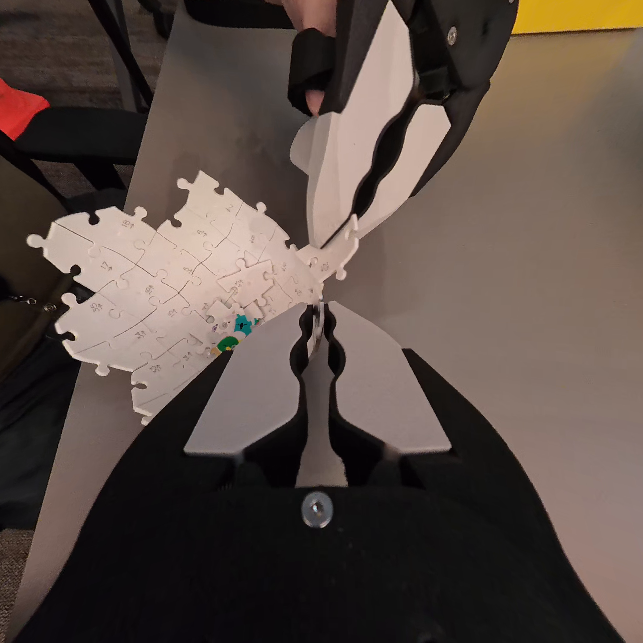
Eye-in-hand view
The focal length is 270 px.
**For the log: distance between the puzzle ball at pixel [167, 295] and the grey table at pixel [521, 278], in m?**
0.245 meters

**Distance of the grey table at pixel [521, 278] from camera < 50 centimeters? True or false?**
true

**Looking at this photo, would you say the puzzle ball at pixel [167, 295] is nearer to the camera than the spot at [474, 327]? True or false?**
true

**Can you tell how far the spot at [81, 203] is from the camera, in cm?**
36.6 centimeters

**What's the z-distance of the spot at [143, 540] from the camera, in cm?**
4.6 centimeters

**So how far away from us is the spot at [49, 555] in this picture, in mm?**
146 millimeters

